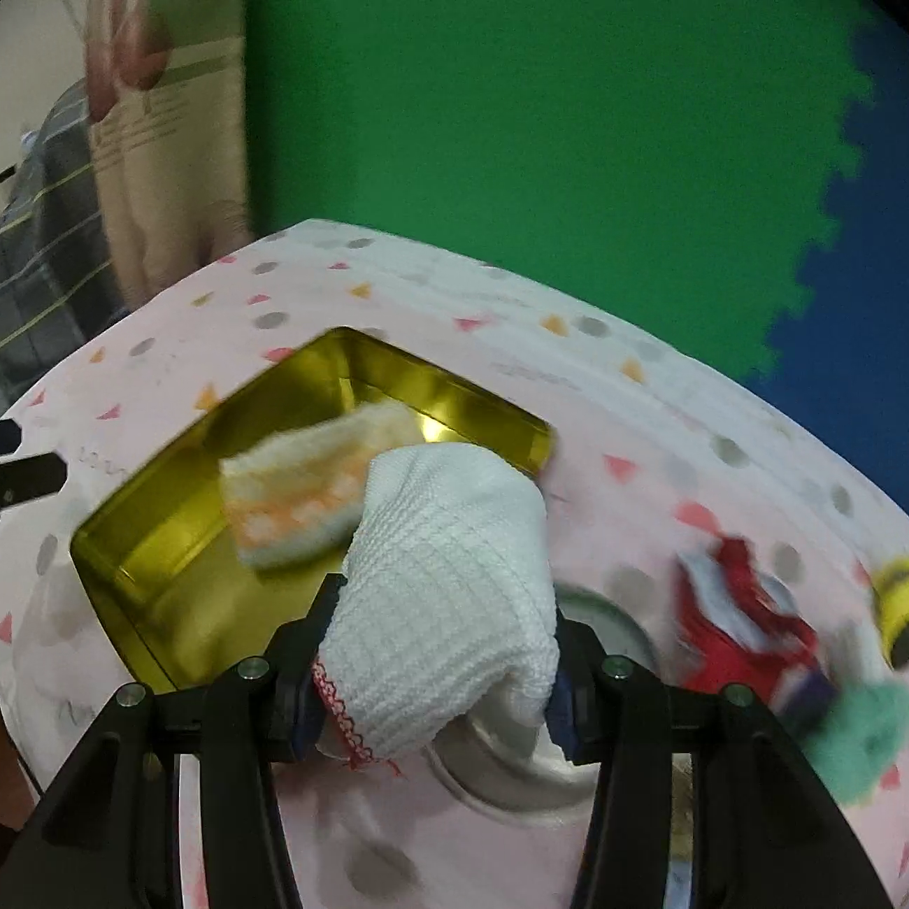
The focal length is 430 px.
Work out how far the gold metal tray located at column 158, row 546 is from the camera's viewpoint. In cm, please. It's 23 cm away.
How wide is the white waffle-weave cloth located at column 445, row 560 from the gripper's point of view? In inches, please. I'd put it at 2 in.
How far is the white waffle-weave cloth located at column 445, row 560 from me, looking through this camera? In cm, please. Approximately 9 cm.
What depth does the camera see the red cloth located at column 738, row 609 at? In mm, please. About 174 mm.
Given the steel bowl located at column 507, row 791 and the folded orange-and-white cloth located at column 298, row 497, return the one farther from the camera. The folded orange-and-white cloth.
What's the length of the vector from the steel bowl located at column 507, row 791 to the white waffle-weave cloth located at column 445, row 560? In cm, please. 13 cm or so.
